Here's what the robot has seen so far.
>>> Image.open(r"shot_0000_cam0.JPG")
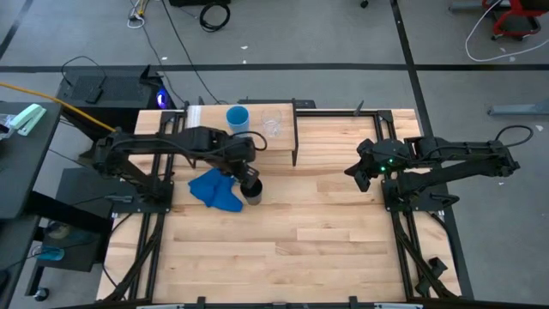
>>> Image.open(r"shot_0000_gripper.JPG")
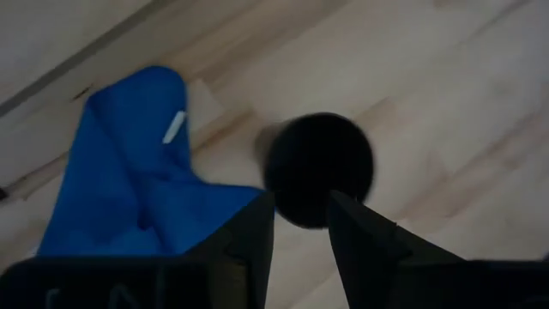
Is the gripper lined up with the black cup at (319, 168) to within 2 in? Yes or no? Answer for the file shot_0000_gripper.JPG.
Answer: Yes.
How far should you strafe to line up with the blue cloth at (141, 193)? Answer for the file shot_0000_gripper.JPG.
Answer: Left: 5.7 in.
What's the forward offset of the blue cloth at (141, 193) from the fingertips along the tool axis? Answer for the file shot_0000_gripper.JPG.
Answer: About 5.8 in.
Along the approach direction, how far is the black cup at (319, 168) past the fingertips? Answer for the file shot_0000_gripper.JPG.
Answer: About 3.1 in.
